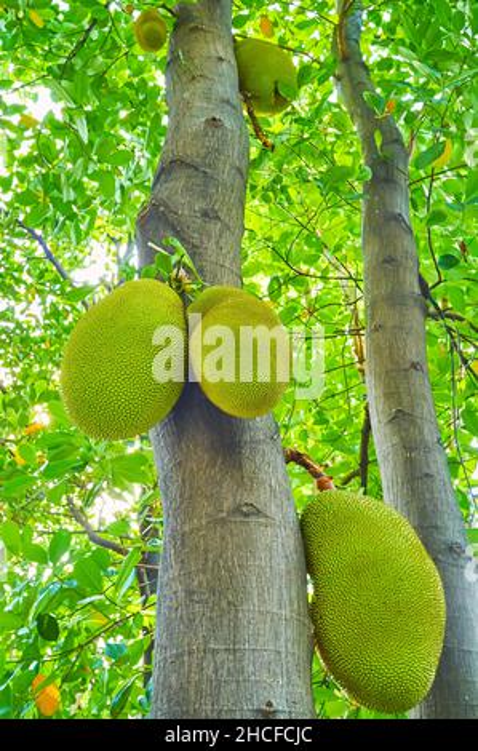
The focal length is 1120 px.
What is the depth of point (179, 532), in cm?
197.4
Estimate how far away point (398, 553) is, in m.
2.16
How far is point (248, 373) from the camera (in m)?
2.02
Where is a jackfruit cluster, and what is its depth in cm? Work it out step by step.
Location: (155, 357)
Opposite edges: (61, 374), (286, 339)
Span in pixels = √((286 − 61)² + (374 − 339)²) = 228 px
Actual span ≈ 42.6 cm
Distance from the camera = focal length × actual span ÷ span in pixels = 1120 × 42.6 ÷ 228 = 209.3 cm
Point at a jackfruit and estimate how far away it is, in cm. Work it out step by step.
Location: (373, 601)
Opposite edges: (342, 492), (403, 711)
Span in pixels = √((403 − 342)² + (711 − 492)²) = 227 px
Actual span ≈ 42.4 cm
Distance from the camera = focal length × actual span ÷ span in pixels = 1120 × 42.4 ÷ 227 = 209.2 cm
